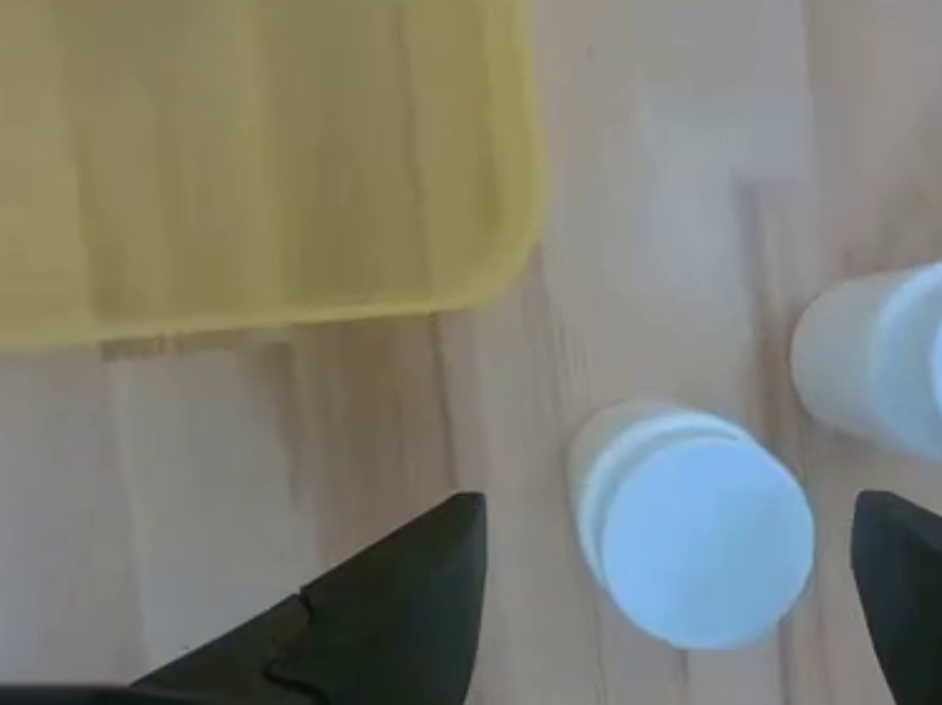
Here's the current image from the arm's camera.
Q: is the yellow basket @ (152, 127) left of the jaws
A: Yes.
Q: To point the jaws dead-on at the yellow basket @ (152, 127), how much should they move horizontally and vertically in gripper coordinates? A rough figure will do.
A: Left by 4 inches / up by 2 inches.
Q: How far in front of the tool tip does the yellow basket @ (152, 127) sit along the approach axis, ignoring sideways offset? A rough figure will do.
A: 4 inches.
